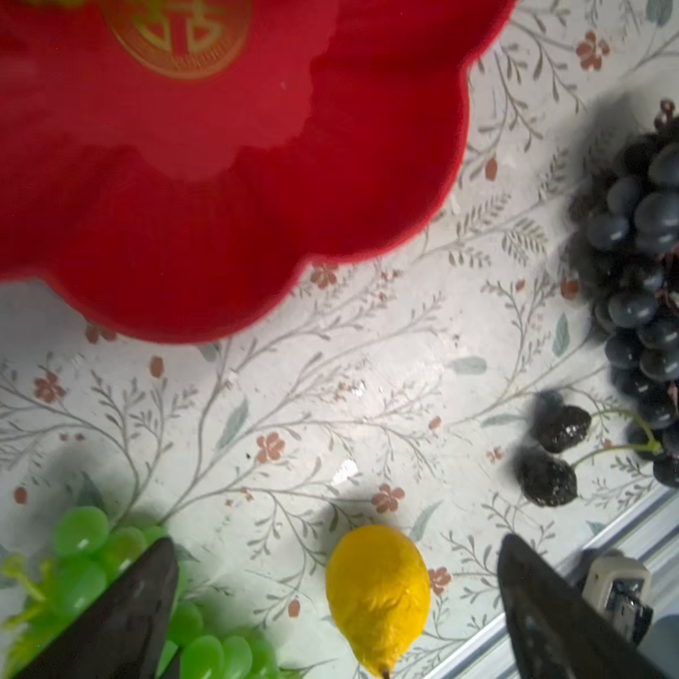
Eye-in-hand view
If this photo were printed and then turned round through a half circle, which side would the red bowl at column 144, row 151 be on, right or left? Right.
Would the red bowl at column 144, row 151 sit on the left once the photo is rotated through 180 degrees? No.
